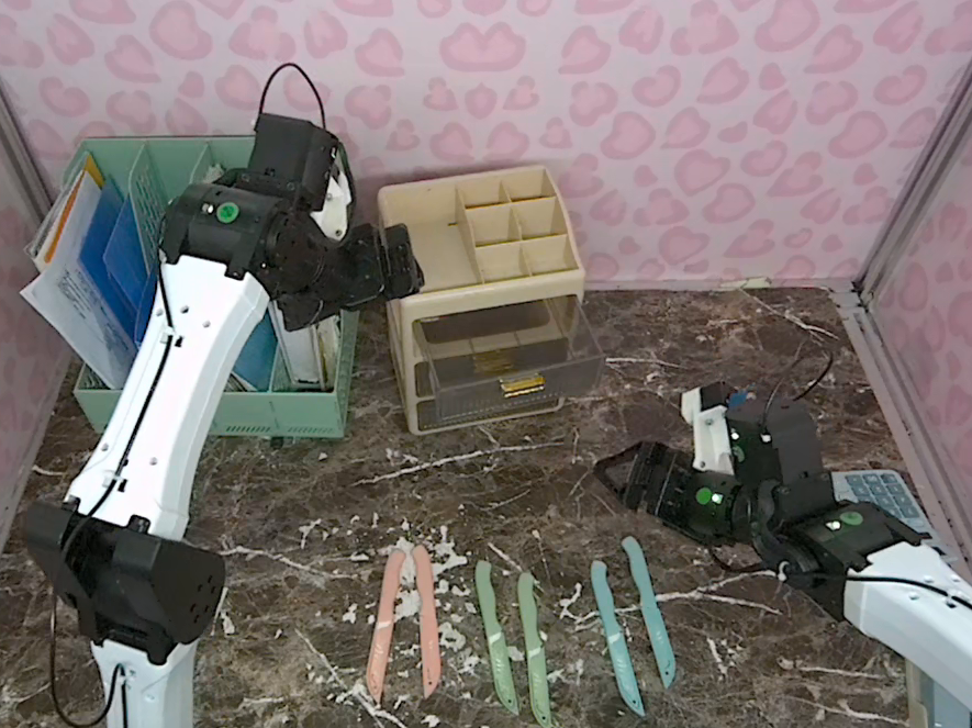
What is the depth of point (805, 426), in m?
0.637
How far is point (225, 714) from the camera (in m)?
0.850
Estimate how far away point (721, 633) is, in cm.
90.1
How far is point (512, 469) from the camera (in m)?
1.038
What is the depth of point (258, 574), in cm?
95.2
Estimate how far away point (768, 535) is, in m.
0.633
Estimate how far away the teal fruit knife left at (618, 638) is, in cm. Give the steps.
True size ≈ 16.3 cm
Edge pixels: (597, 563), (638, 714)
Apparent size = √((638 - 597)² + (714 - 563)²) = 156 px
Focal length ≈ 820 px
Depth = focal length × true size / apparent size = 820 × 16.3 / 156 = 85.7 cm
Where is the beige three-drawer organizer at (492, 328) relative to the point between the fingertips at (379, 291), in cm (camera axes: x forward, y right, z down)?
15.3, 12.3, 3.2
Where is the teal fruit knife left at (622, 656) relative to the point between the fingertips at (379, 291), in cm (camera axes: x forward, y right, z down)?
6.1, 25.6, 38.6
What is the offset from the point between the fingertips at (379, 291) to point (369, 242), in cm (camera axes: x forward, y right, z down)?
-10.3, -0.2, -3.5
